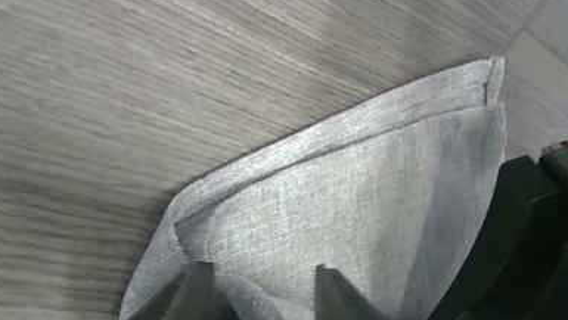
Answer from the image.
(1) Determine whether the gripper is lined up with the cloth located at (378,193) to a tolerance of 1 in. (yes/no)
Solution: no
